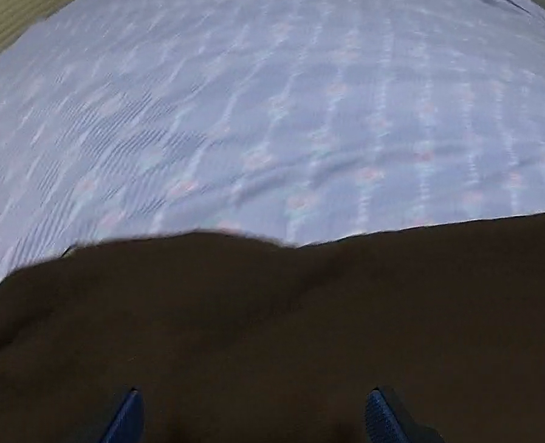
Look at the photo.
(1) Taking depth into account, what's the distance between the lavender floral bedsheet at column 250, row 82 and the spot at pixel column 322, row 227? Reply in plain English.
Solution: The distance separating the lavender floral bedsheet at column 250, row 82 and the spot at pixel column 322, row 227 is roughly 8.6 inches.
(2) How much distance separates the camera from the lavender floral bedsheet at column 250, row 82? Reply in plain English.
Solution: Seen from the camera, the lavender floral bedsheet at column 250, row 82 lies at a depth of 16.2 inches.
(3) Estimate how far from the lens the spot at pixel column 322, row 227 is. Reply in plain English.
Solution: The spot at pixel column 322, row 227 is at a depth of 11.0 inches.
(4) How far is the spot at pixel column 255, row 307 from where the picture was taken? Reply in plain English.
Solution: Seen from the camera, the spot at pixel column 255, row 307 lies at a depth of 8.1 inches.
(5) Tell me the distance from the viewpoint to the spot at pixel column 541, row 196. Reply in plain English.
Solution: From the lens, the spot at pixel column 541, row 196 is about 11.9 inches away.
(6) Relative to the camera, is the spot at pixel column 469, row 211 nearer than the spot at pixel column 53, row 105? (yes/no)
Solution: yes
